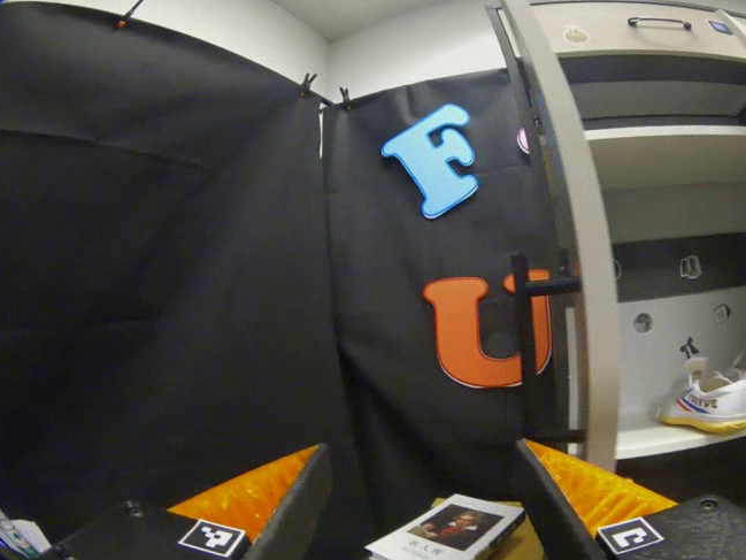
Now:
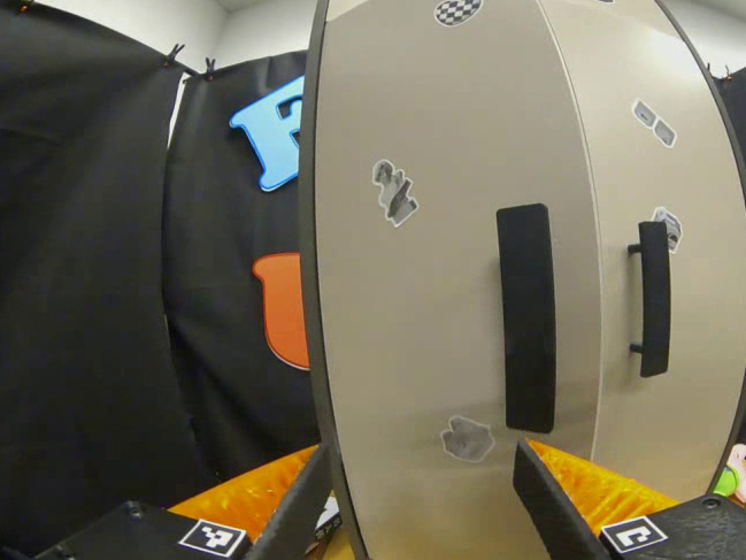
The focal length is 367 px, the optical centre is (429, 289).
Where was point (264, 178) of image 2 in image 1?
[426, 206]
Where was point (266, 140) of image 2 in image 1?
[422, 168]
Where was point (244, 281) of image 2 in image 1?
[414, 305]
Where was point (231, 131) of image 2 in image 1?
[385, 160]
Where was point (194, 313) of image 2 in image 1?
[363, 336]
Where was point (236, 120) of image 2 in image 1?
[387, 148]
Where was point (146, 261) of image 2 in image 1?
[313, 287]
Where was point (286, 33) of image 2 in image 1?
[410, 64]
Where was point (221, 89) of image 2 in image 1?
[362, 118]
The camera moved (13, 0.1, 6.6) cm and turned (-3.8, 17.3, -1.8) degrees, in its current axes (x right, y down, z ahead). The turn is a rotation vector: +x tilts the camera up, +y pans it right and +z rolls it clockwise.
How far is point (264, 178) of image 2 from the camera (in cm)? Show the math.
In image 1: (426, 206)
Lens distortion: too large to triangulate
Estimated depth ≈ 77.2 cm
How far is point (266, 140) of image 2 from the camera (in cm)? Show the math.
In image 1: (422, 168)
Lens distortion: too large to triangulate
Estimated depth ≈ 76.4 cm
